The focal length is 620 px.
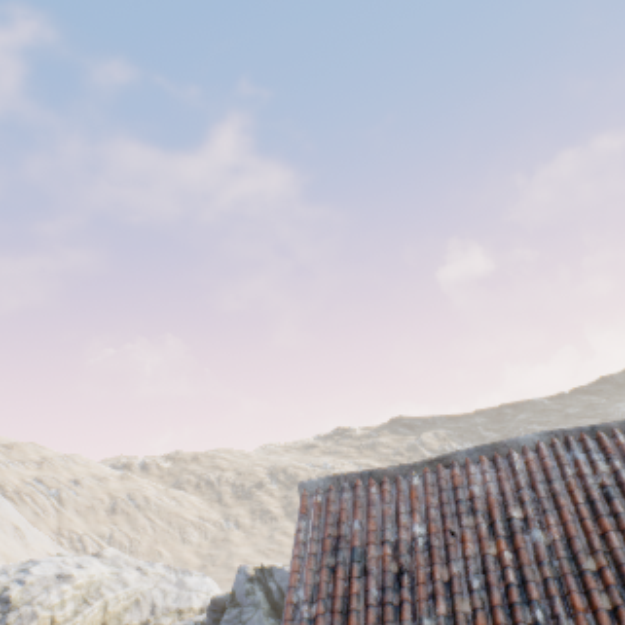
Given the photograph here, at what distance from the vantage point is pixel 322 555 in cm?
741

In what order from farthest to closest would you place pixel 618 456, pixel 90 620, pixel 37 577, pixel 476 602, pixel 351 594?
pixel 37 577, pixel 90 620, pixel 618 456, pixel 351 594, pixel 476 602

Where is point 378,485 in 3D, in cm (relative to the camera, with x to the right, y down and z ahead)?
(92, 233, 822)

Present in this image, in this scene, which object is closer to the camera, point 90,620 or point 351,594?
point 351,594

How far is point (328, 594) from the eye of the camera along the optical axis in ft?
22.7

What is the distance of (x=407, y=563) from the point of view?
6933 mm

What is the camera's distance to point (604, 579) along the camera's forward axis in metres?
5.92

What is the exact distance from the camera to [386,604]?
21.3 feet

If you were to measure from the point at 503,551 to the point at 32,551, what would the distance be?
291 feet

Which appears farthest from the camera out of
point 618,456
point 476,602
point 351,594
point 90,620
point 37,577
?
point 37,577

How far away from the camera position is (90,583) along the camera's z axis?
3067 cm

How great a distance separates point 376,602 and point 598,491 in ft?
9.20

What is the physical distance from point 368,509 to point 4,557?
264ft

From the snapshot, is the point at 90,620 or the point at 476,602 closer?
the point at 476,602

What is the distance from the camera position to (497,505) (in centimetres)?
721

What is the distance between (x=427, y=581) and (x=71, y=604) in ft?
88.7

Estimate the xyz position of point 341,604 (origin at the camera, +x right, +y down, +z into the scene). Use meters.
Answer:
(0.35, 3.19, 6.72)

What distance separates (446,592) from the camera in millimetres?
6441

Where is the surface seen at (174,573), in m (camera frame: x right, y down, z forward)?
(-7.42, 14.43, 34.56)

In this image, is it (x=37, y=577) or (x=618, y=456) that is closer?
(x=618, y=456)

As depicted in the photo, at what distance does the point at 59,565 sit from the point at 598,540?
1284 inches

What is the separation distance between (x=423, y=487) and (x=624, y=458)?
244 centimetres

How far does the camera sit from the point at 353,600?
667 centimetres
